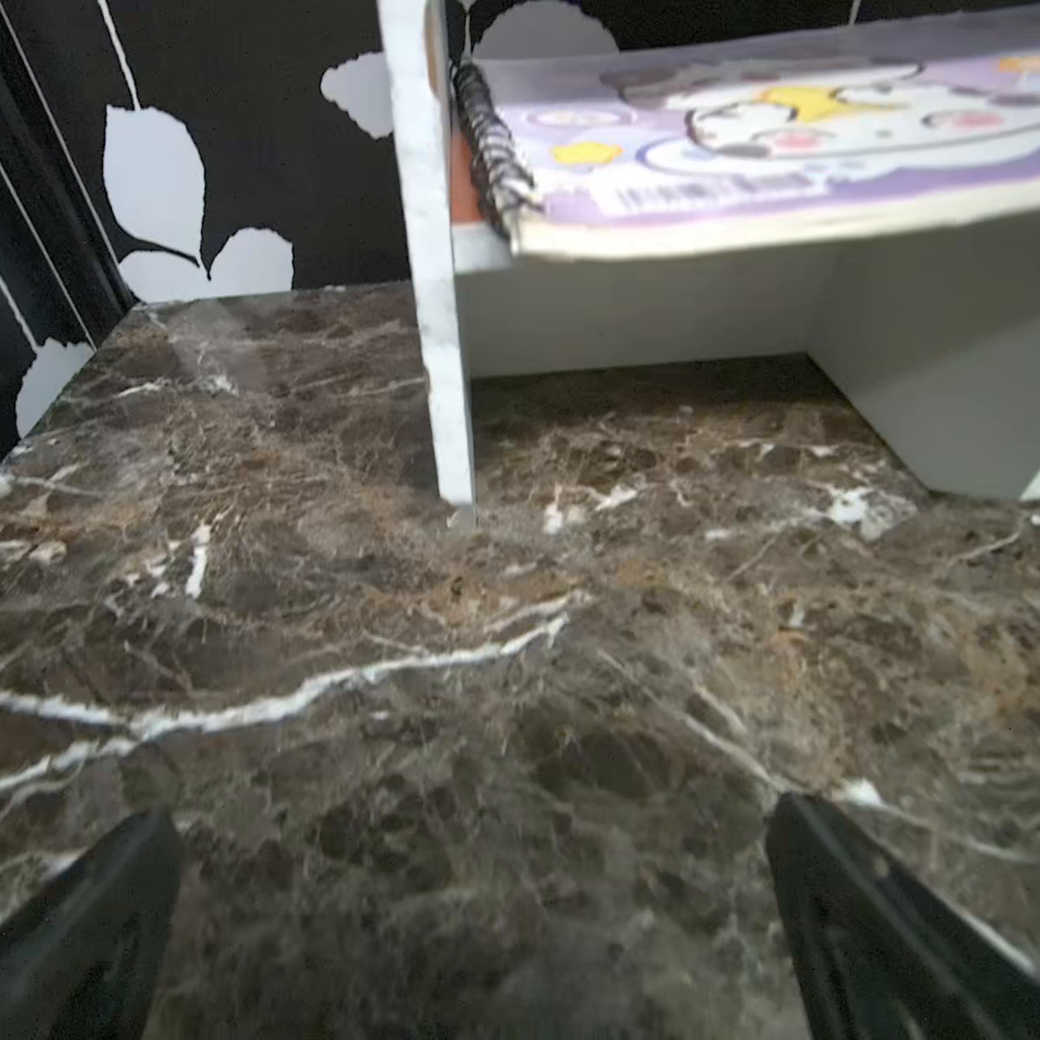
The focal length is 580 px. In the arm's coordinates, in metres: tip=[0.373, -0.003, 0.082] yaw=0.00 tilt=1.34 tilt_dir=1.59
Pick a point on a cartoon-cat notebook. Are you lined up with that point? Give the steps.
Cartoon-cat notebook: pixel (879, 127)
Going straight down, the gripper lands at: (484, 964)
Offset right in the image ~ 0.111 m
Offset up in the image ~ 0.124 m
Image right, in the arm's axes = (cos(yaw), sin(yaw)) = (cos(0.00), sin(0.00)) = (1.000, 0.000)
Image up, in the arm's axes = (-sin(yaw), cos(yaw)) = (0.000, 1.000)
Move = offset right * image right + offset up * image up = 0.111 * (1.000, 0.000) + 0.124 * (0.000, 1.000) = (0.111, 0.124) m
New position = tip + move = (0.373, -0.003) + (0.111, 0.124) = (0.484, 0.121) m
Distance to move = sqrt(0.111**2 + 0.124**2) = 0.166 m
Lined up (within 0.02 m)? 0.166 >= 0.02, so no
